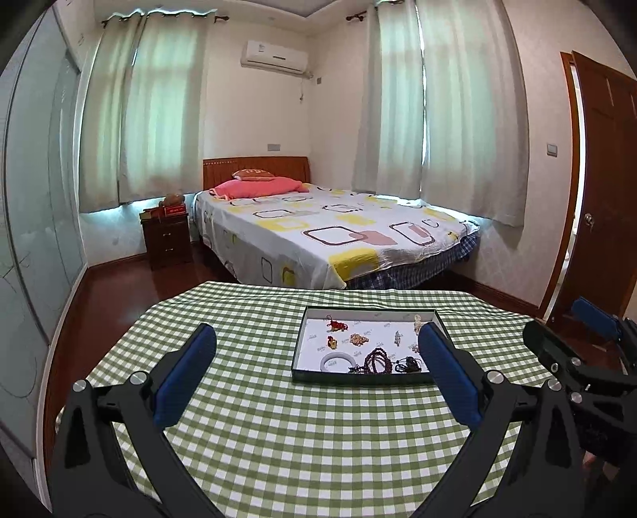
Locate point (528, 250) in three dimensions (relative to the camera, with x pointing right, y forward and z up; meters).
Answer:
(1.554, 1.308, 0.049)

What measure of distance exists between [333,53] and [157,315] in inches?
127.57

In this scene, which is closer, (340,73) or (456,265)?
(456,265)

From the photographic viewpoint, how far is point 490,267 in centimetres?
159.0

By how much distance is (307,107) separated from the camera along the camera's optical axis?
2855mm

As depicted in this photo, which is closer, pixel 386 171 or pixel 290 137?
pixel 386 171

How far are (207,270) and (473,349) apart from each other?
204.4cm

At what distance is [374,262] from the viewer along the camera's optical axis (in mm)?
897

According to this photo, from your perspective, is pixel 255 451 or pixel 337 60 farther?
pixel 337 60

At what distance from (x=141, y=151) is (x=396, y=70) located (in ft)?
8.247

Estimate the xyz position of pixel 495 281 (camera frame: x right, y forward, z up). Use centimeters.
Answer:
(141.4, 157.1, -19.0)

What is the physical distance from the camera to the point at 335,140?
2.661 m

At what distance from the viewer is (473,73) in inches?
45.71

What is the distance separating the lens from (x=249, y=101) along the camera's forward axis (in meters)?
2.376

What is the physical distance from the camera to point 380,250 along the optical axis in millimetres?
920

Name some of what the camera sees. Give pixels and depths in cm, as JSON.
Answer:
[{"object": "table", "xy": [319, 438], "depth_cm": 30.1}]

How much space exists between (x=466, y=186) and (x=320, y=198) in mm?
1228

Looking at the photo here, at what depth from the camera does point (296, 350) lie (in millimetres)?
455
